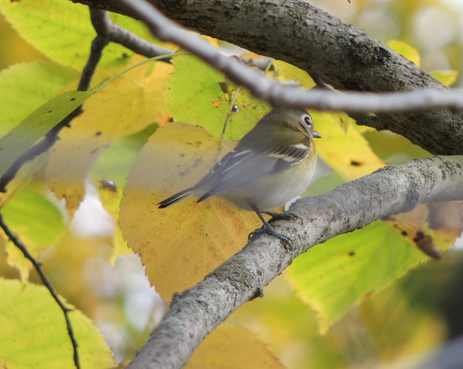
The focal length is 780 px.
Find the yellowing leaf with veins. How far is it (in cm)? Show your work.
Location: (184, 221)
Edges: (172, 124), (186, 288)
Apparent size = sqrt((186 - 172)^2 + (288 - 124)^2) = 165 px
Actual size ≈ 8.4 cm
Depth = focal length * actual size / apparent size = 780 * 8.4 / 165 = 39.7 cm
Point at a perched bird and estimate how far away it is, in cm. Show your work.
Location: (263, 167)
Edges: (161, 208), (313, 130)
Apparent size = sqrt((313 - 161)^2 + (208 - 130)^2) = 171 px
Actual size ≈ 11.2 cm
Depth = focal length * actual size / apparent size = 780 * 11.2 / 171 = 51.1 cm
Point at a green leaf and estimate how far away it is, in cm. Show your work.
Location: (350, 269)
Edges: (297, 294), (408, 243)
Apparent size = sqrt((408 - 297)^2 + (294 - 243)^2) = 122 px
Actual size ≈ 7.4 cm
Depth = focal length * actual size / apparent size = 780 * 7.4 / 122 = 47.3 cm
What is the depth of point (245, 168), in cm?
49.5
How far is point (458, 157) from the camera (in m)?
0.410
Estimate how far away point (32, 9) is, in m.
0.442
